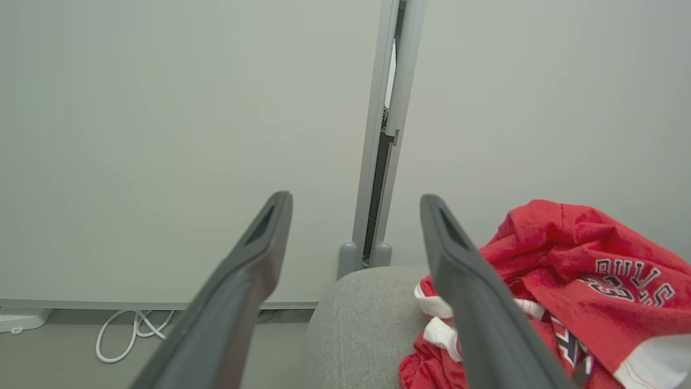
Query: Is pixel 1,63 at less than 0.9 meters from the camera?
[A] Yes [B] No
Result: [A]
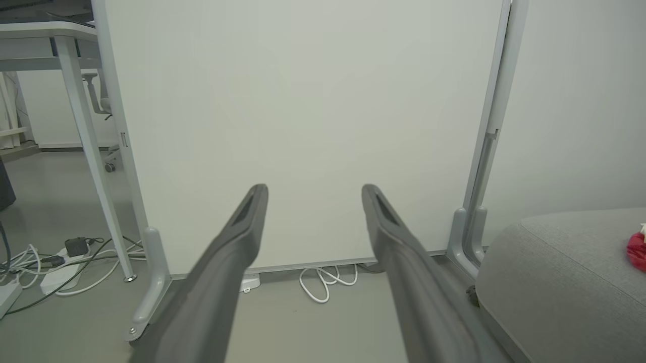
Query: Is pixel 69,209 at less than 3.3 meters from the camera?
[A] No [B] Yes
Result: [B]
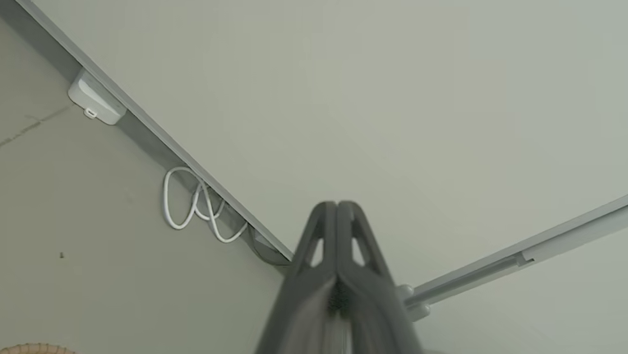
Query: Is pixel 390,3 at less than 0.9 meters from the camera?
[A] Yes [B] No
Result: [A]
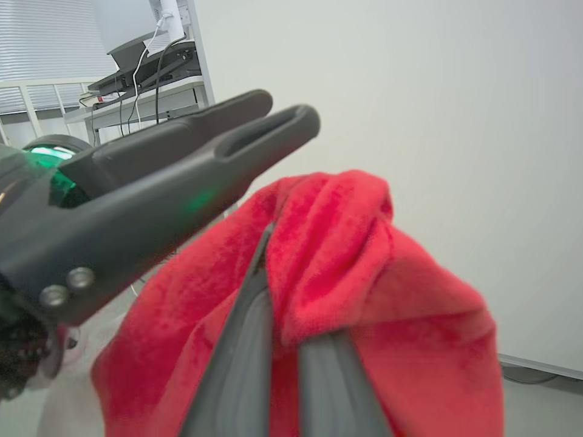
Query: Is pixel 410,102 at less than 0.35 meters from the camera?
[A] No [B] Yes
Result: [A]
